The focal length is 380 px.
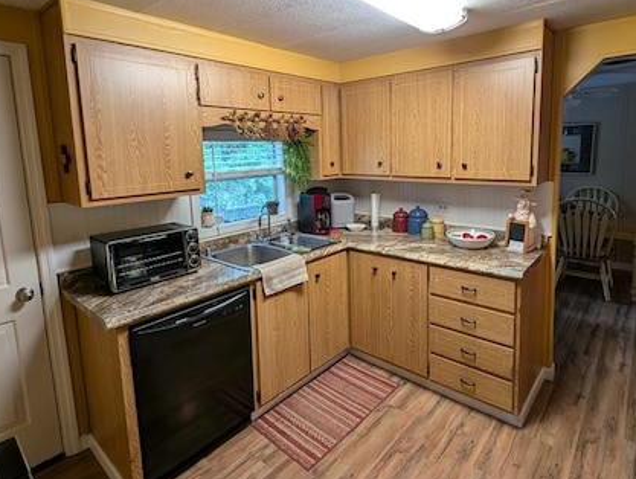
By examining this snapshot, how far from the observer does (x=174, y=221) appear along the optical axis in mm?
2515

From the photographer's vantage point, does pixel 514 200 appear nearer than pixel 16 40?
No

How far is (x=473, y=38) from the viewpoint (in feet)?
7.21

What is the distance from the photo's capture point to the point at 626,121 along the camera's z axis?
439cm

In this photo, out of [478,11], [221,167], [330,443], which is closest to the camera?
[478,11]

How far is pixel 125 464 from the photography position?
1.94 meters

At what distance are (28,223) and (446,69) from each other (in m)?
2.56

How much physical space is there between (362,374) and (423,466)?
0.83 meters

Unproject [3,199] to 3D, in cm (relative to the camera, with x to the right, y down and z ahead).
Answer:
(-150, -21, 193)

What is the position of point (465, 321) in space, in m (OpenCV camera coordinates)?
(0.90, 0.48, 2.29)

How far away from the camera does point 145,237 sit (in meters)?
2.05

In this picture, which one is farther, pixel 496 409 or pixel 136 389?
pixel 496 409

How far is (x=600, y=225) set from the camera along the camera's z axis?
140 inches

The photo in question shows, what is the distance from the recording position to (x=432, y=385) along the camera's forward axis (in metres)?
2.59

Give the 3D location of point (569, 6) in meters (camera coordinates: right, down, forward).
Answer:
(1.30, -1.20, 1.73)

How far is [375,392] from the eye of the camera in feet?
8.61

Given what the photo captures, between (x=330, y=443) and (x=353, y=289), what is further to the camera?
(x=353, y=289)

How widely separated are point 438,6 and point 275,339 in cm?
207

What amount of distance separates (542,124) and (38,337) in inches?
119

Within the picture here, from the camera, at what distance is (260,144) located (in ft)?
9.67

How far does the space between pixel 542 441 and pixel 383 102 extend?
2.36 metres

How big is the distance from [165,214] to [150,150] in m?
0.56

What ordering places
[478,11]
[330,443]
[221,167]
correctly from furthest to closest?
[221,167], [330,443], [478,11]
